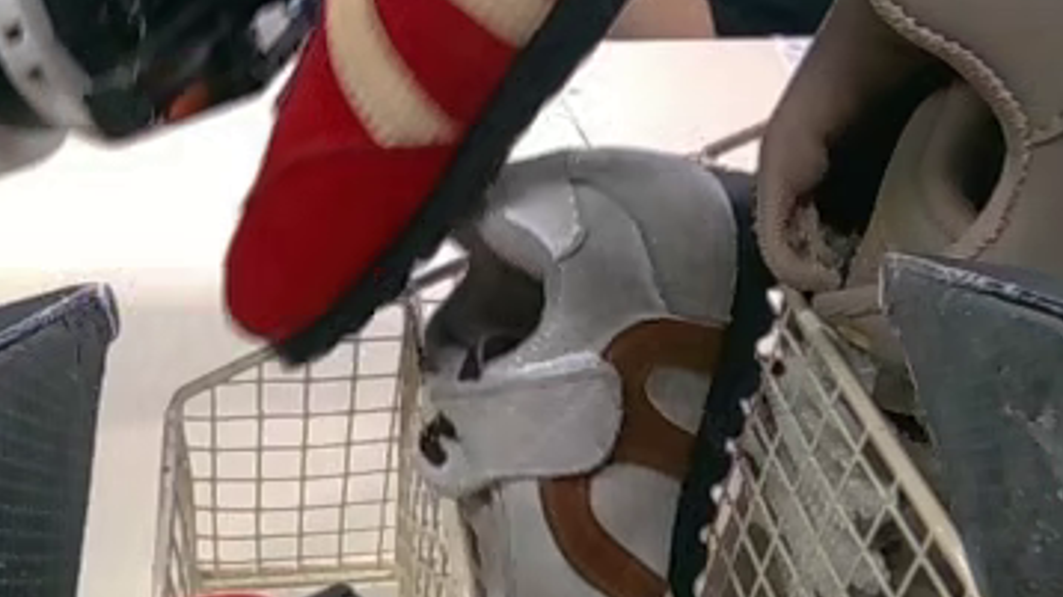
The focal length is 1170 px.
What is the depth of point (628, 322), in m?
0.231
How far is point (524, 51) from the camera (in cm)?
18.9
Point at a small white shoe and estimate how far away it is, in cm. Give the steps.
Pixel: (589, 348)
Edges: (421, 439), (710, 510)
Size in pixels = sqrt((710 - 421)^2 + (510 - 439)^2) = 298 px
True size: about 6.2 cm
Depth = focal length * true size / size in pixels = 1170 * 6.2 / 298 = 24.3 cm
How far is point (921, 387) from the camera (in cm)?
10.0
